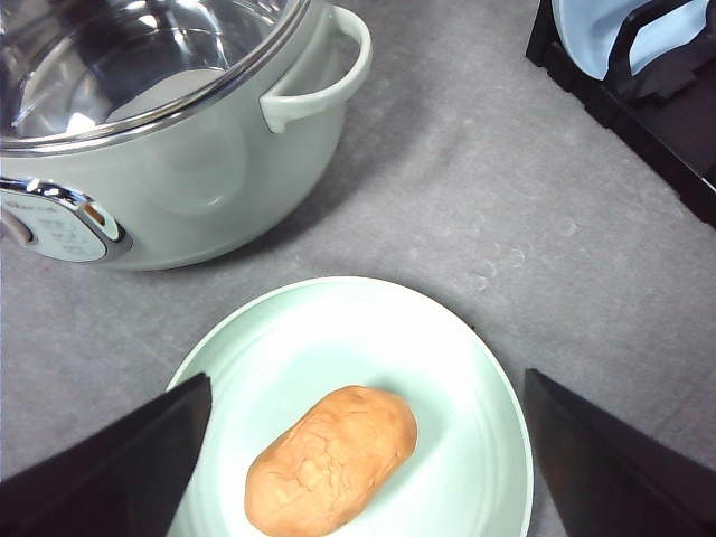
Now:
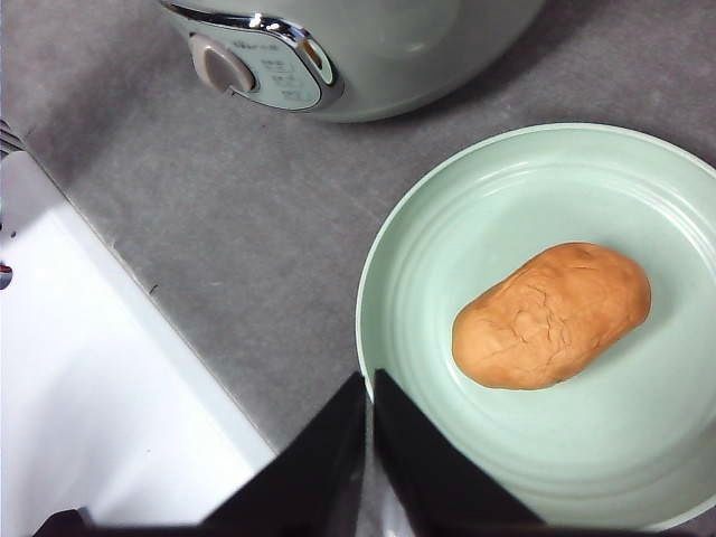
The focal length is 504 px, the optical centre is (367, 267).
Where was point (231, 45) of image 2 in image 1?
[4, 204]
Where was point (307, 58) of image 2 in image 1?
[88, 219]
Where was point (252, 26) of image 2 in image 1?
[29, 190]
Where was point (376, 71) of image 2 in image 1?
[165, 230]
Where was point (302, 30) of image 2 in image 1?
[83, 195]
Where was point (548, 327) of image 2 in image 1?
[329, 472]
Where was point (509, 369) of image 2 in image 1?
[296, 521]
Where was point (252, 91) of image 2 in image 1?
[29, 243]
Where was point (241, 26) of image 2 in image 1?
[16, 189]
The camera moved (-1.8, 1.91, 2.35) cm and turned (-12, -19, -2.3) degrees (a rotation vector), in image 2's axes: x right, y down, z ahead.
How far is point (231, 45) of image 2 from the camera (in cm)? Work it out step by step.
In image 1: (4, 204)
Lens distortion: small
Corrected for the turn = (4, 204) rotated by (12, 19, 2.3) degrees = (209, 100)
Disparity in y = 100 - 45 = 55 px
Pixels from centre = 100 - 267 = -167 px
Depth = (focal length * move down - pixels from centre * move ahead) / disparity = (504 * 1.91 - (-167) * 2.35) / 55 = (962.64 - (-392.45)) / 55 = 1355.09 / 55 = 24.6 cm
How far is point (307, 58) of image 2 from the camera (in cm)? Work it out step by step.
In image 1: (88, 219)
Lens distortion: small
Corrected for the turn = (88, 219) rotated by (12, 19, 2.3) degrees = (276, 113)
Disparity in y = 113 - 58 = 55 px
Pixels from centre = 113 - 267 = -154 px
Depth = (focal length * move down - pixels from centre * move ahead) / disparity = (504 * 1.91 - (-154) * 2.35) / 55 = (962.64 - (-361.9)) / 55 = 1324.54 / 55 = 24.1 cm
